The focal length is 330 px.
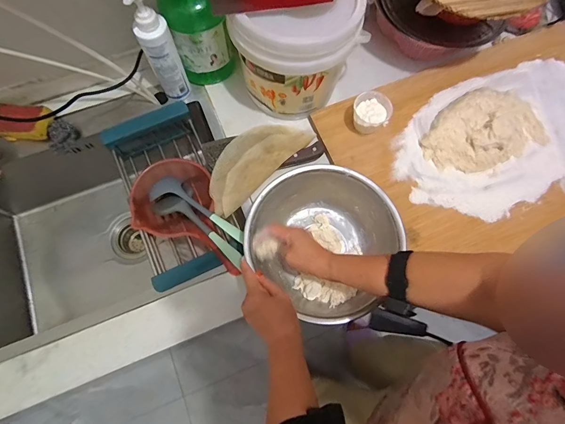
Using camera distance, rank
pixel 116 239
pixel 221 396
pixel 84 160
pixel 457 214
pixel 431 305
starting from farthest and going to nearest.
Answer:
pixel 221 396 → pixel 84 160 → pixel 116 239 → pixel 457 214 → pixel 431 305

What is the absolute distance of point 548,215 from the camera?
0.660 metres

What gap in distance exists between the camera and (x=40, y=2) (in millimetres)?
580

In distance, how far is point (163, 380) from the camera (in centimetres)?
126.1

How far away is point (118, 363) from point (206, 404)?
0.875 m

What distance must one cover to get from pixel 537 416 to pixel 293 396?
0.872ft

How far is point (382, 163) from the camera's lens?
26.28 inches

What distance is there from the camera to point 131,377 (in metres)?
1.249

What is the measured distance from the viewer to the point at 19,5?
1.817ft

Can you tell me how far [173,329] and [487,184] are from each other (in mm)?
670

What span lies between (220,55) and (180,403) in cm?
125.0

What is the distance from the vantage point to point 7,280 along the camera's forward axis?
0.726m

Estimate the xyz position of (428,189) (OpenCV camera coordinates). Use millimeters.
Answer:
(291, -45, 653)

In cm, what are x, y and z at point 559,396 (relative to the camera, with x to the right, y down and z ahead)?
(17.4, 11.6, 20.5)

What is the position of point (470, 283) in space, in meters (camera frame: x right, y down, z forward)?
(0.221, 0.085, 0.386)

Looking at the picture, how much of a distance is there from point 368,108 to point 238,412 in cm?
120.7

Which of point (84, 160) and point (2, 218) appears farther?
point (84, 160)

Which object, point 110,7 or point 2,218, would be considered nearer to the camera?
point 110,7

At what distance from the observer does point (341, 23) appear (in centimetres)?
51.3

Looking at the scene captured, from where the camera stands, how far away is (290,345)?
1.466ft

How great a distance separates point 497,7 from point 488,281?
495 millimetres

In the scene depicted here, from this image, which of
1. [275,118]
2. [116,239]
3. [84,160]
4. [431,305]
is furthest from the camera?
[84,160]

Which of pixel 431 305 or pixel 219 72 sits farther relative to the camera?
pixel 219 72
